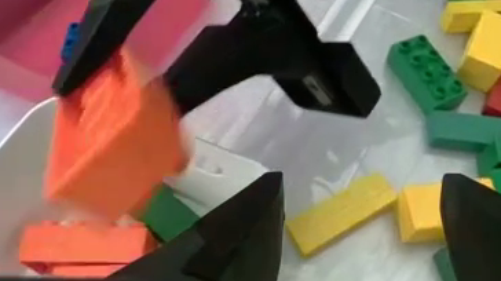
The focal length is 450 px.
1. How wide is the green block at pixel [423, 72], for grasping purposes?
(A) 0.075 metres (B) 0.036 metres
B
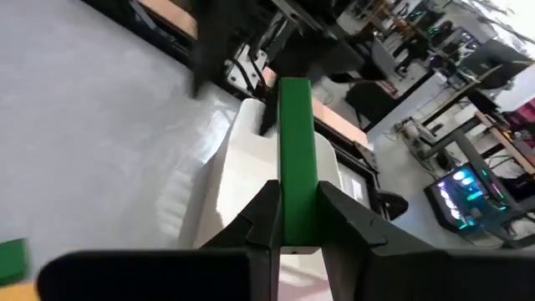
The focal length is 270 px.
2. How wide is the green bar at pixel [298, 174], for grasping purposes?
0.014 metres
